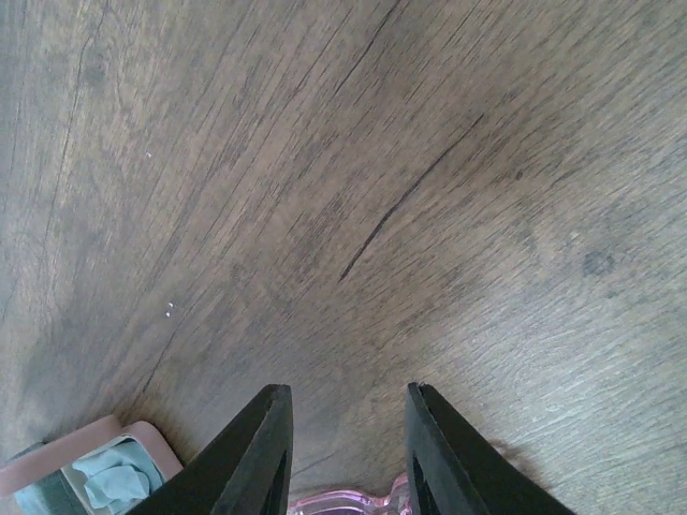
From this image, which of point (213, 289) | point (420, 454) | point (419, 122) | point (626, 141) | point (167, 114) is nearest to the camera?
point (420, 454)

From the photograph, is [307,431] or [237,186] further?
[307,431]

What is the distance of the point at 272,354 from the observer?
0.674 ft

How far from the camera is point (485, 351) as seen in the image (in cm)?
15.1

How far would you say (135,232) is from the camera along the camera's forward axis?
8.76 inches

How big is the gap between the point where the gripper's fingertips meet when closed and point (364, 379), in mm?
90

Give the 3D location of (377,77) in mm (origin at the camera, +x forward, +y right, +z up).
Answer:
(135, 12, 58)

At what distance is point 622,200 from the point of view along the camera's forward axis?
0.115 m

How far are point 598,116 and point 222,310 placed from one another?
17.6 centimetres

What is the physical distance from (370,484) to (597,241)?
0.156 metres

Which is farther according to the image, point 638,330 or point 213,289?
point 213,289

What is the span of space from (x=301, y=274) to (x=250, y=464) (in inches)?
4.67

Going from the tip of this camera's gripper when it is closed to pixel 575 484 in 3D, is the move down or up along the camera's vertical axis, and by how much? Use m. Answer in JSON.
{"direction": "down", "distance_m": 0.049}

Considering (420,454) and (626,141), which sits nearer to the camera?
(420,454)

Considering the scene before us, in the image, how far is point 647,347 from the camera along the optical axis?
125 mm

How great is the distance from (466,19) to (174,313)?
19.8cm

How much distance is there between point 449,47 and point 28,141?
0.244 metres

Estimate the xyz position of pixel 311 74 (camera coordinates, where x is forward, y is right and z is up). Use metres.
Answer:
(0.145, -0.010, 0.064)

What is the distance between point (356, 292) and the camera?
168 millimetres

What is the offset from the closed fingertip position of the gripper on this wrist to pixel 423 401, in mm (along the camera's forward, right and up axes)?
(-13, 15, 6)

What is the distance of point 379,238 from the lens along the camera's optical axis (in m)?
0.155

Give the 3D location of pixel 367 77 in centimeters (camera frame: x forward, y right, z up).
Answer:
(13.6, 0.9, 5.9)

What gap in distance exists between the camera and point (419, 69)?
0.420 feet

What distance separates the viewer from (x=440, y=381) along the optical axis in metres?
0.165

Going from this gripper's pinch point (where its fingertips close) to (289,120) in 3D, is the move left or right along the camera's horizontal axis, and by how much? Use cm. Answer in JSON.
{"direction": "left", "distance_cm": 2.1}

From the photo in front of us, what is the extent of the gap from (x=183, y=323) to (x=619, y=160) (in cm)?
21.2

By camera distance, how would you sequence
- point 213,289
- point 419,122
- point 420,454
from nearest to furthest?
point 420,454
point 419,122
point 213,289
